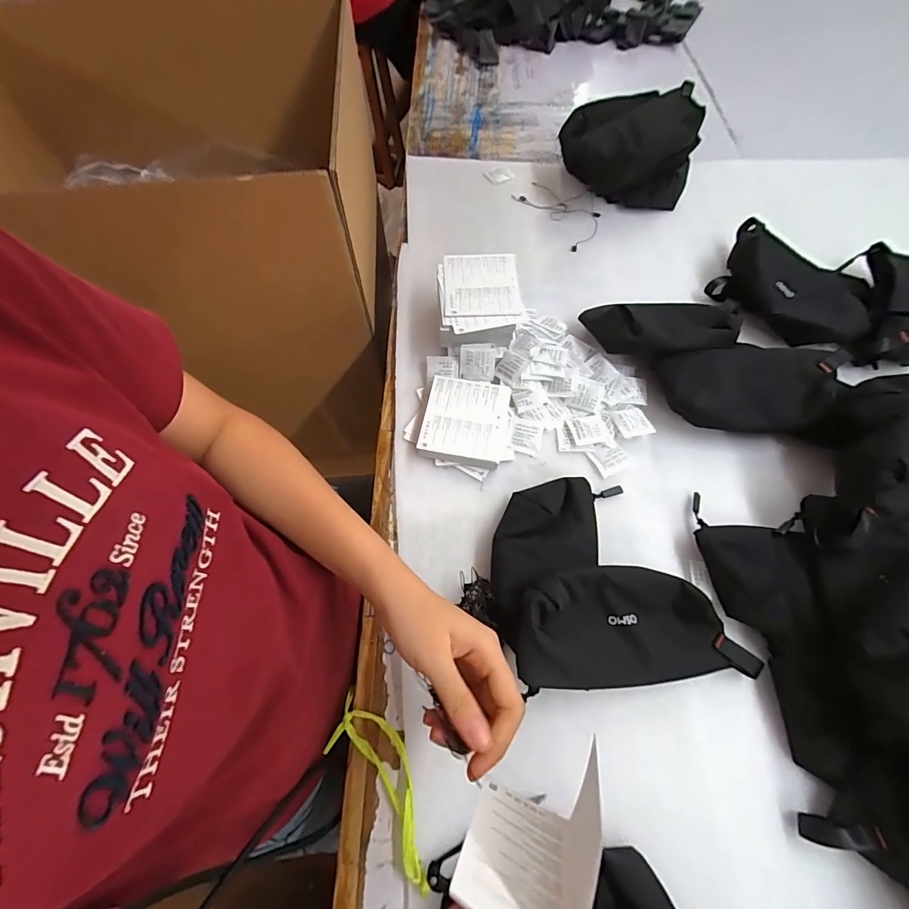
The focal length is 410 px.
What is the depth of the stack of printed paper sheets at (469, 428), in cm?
47.6
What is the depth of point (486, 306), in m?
0.498
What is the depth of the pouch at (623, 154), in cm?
68.1
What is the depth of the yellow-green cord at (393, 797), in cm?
33.5
